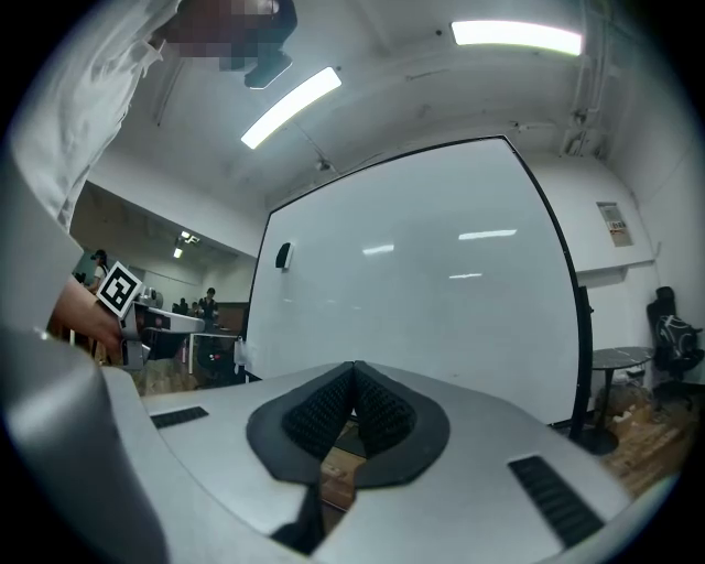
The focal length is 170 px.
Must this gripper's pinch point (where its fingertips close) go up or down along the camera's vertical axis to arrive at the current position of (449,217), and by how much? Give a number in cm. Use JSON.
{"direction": "up", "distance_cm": 23.9}

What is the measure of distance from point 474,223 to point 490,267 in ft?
0.45

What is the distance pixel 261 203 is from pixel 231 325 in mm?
3270

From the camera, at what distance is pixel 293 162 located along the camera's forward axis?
7.170 ft

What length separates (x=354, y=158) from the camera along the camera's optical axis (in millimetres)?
2028

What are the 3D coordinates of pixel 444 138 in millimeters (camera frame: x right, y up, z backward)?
(1118, 1758, -1526)

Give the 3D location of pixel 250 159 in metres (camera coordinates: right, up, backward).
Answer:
(-1.633, 1.918, -2.029)

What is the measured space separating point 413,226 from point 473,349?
0.38 metres

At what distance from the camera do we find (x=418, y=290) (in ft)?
1.44

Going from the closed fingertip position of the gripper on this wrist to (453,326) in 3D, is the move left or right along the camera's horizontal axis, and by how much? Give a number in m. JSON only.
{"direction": "right", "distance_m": 0.252}

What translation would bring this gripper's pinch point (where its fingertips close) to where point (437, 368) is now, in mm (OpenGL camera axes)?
(215, -166, -251)

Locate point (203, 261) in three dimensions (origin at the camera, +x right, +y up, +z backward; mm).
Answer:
(-5786, 719, -5071)

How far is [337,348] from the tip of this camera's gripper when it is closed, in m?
0.43

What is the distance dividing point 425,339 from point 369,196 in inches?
21.37

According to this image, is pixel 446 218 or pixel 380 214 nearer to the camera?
pixel 446 218

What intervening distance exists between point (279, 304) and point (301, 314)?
5.60 inches

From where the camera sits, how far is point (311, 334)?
0.56 m

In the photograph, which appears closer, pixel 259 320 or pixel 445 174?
pixel 445 174

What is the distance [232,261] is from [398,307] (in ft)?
17.22

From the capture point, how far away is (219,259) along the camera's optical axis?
4562 mm

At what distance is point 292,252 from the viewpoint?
724mm

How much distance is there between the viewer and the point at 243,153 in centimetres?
191.8

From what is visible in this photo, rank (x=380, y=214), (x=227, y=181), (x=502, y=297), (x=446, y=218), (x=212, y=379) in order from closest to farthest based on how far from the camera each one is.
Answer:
(x=502, y=297)
(x=446, y=218)
(x=380, y=214)
(x=212, y=379)
(x=227, y=181)

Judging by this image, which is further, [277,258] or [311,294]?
[277,258]

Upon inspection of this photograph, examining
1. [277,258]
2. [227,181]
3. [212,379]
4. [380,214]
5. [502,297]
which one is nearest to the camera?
[502,297]

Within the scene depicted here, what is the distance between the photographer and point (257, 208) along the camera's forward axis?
2847mm

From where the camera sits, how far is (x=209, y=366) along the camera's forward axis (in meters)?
1.95
